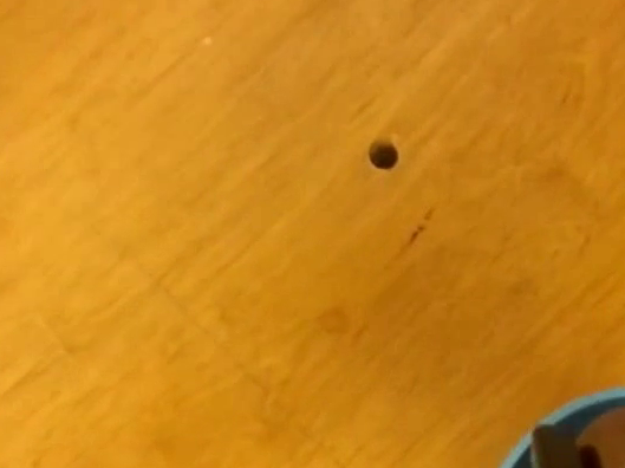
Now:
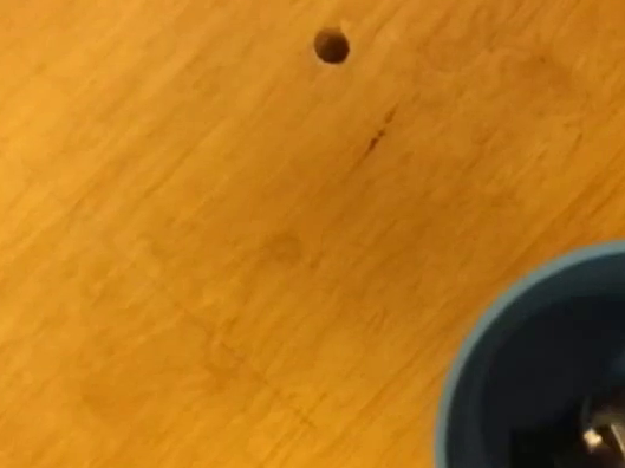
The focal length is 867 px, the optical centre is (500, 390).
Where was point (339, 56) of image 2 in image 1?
[389, 163]
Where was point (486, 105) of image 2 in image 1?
[510, 209]
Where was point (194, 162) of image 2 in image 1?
[262, 246]
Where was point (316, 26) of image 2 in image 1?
[370, 137]
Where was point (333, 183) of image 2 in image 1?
[378, 269]
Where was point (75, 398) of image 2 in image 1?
[146, 441]
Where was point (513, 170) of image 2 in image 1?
[531, 264]
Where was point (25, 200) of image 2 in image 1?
[117, 271]
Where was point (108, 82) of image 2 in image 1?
[194, 177]
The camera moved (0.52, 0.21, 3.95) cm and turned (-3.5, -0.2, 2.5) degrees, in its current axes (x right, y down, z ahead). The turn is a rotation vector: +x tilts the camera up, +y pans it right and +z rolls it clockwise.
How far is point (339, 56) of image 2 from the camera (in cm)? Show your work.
In image 1: (389, 163)
Lens distortion: small
With the camera's turn undone = (389, 163) rotated by (3.5, 0.2, -2.5) degrees = (379, 111)
Shift in y = 111 - 56 = 55 px
Pixels from centre = 111 - 390 = -279 px
Depth = (focal length * move down - pixels from centre * move ahead) / shift = (867 * 0.21 - (-279) * 3.95) / 55 = (182.07 - (-1102.05)) / 55 = 1284.12 / 55 = 23.3 cm
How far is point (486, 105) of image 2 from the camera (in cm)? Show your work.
In image 1: (510, 209)
Lens distortion: small
With the camera's turn undone = (510, 209) rotated by (3.5, 0.2, -2.5) degrees = (504, 153)
Shift in y = 153 - 105 = 48 px
Pixels from centre = 153 - 390 = -237 px
Depth = (focal length * move down - pixels from centre * move ahead) / shift = (867 * 0.21 - (-237) * 3.95) / 48 = (182.07 - (-936.15)) / 48 = 1118.22 / 48 = 23.3 cm
